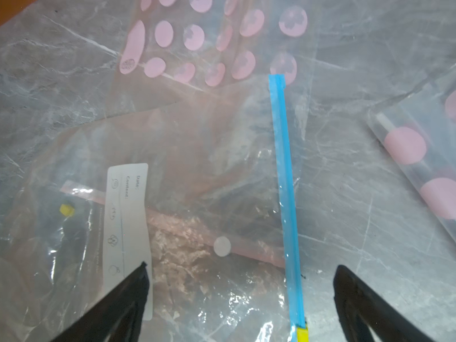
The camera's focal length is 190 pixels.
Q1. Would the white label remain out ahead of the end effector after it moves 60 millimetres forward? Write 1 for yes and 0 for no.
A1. 1

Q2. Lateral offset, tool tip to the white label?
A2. Left: 124 millimetres.

